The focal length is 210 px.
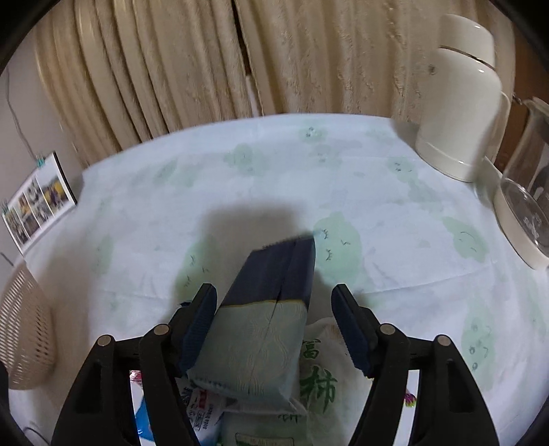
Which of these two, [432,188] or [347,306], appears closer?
[347,306]

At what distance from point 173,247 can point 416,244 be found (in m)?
0.235

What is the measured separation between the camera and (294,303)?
0.100 metres

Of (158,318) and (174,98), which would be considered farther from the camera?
(174,98)

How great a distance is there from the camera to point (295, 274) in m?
0.121

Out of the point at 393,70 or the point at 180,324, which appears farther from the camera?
the point at 393,70

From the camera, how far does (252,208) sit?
21.5 centimetres

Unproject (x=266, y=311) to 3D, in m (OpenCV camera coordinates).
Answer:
(-0.004, 0.038, 0.098)

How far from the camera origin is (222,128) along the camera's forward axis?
316 millimetres

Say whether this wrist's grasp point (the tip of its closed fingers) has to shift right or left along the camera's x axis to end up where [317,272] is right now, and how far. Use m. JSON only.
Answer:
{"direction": "right", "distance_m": 0.033}

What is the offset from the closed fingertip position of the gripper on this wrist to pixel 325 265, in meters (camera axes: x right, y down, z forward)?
(0.040, -0.011, 0.034)

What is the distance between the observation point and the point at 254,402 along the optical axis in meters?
0.066

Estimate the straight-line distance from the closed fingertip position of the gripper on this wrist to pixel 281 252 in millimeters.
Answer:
30

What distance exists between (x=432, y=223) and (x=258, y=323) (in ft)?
0.639

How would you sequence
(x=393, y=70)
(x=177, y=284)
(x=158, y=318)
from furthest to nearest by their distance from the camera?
(x=393, y=70), (x=177, y=284), (x=158, y=318)

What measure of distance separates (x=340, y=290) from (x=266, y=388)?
0.198ft

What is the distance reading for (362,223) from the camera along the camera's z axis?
18.4 cm

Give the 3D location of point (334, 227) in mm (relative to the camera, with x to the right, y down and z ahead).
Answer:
(55, -5, 186)

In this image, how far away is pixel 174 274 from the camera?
6.91 inches

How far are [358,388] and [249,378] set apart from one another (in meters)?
0.063

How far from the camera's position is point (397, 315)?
4.99 inches

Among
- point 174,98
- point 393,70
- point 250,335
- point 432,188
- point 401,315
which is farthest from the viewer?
point 174,98

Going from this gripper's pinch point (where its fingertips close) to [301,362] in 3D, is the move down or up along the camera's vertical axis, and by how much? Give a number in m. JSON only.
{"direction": "down", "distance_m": 0.030}

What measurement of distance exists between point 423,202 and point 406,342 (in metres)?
0.190

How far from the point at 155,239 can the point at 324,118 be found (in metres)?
0.310

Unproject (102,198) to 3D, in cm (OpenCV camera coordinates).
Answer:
(-31.9, -6.5, 29.5)

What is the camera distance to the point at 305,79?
1.976 feet
